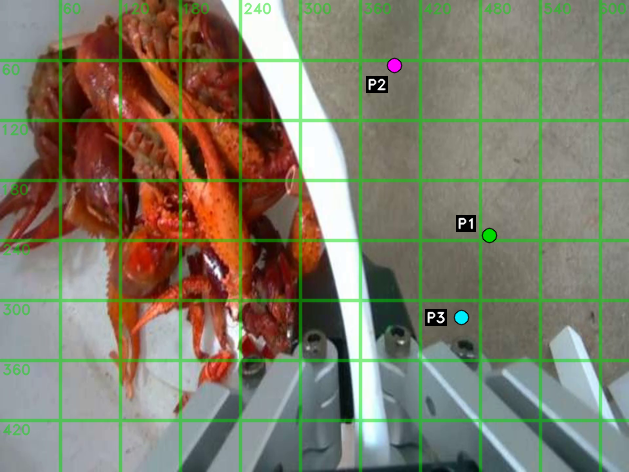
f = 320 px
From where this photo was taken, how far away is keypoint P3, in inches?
Estimated at 29.2 inches.
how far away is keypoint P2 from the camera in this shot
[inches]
26.8 inches, roughly.
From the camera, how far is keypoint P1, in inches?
Roughly 26.8 inches from the viewpoint.
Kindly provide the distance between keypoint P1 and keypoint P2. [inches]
Roughly 13.4 inches.
